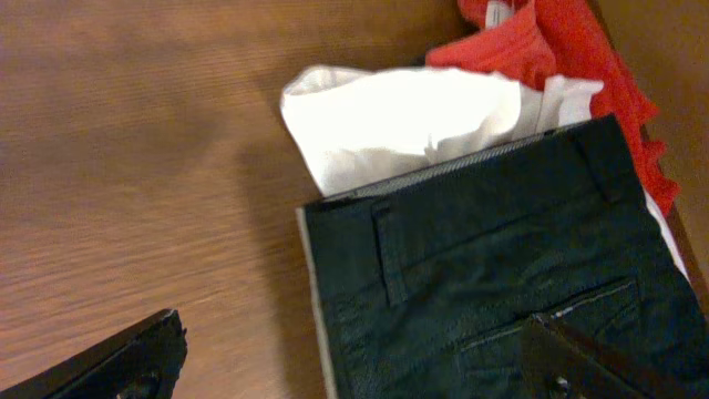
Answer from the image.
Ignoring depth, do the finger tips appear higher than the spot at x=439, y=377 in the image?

yes

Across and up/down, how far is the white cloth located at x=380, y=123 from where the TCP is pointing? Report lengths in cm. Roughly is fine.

right: 2 and up: 2

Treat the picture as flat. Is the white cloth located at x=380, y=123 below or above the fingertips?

above

